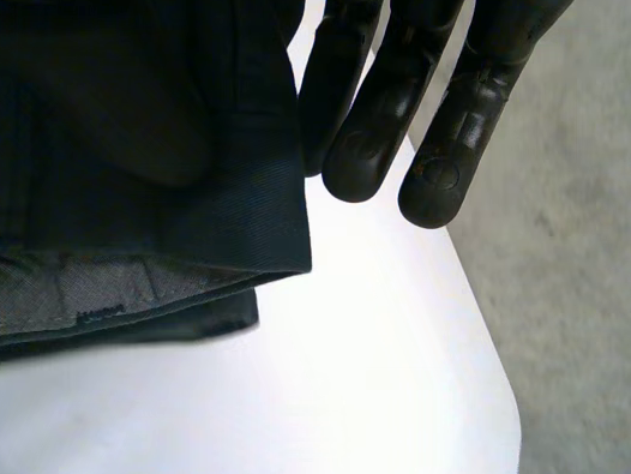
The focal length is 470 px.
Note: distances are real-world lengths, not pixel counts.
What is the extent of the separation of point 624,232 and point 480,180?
157 mm

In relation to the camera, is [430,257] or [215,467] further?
[430,257]

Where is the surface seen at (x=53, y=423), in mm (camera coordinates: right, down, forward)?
(-83, 59, 147)

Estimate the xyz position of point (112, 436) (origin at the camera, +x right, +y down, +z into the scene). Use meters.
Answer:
(-0.070, 0.069, 0.162)

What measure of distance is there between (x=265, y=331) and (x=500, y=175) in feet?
1.38

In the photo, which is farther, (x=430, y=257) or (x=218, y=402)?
(x=430, y=257)

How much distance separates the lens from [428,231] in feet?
1.79

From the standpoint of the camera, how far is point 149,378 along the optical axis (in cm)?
18.1

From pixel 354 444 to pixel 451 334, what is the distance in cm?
24.1

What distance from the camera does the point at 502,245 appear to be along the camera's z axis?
0.59 m

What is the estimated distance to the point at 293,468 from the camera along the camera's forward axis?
0.24 meters

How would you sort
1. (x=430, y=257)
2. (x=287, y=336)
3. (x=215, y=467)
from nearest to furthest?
(x=215, y=467) → (x=287, y=336) → (x=430, y=257)

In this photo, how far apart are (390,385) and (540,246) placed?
0.32m

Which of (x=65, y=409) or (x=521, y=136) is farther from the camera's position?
(x=521, y=136)

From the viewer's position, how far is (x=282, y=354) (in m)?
0.26

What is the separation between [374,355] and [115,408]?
0.21 meters

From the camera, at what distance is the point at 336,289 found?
0.32 meters

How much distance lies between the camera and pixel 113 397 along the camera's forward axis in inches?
6.53

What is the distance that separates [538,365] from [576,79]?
0.34m

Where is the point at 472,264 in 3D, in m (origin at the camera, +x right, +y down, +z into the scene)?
(0.196, 0.034, 0.611)

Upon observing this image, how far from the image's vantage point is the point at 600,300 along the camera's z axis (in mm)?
559

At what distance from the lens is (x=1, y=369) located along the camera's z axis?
0.14m

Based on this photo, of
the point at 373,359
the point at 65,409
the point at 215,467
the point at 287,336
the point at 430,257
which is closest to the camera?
the point at 65,409
